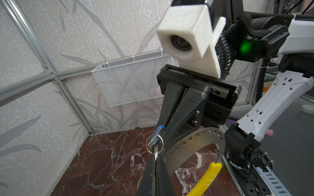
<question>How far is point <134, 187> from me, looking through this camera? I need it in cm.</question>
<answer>40.9 cm</answer>
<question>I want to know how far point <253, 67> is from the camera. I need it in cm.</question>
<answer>56.8 cm</answer>
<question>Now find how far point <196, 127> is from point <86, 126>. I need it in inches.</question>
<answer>30.6 in</answer>
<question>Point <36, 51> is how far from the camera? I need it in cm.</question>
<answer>50.1 cm</answer>
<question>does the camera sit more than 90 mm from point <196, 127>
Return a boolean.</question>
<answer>True</answer>
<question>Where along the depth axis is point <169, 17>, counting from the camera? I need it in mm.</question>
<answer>77 mm</answer>
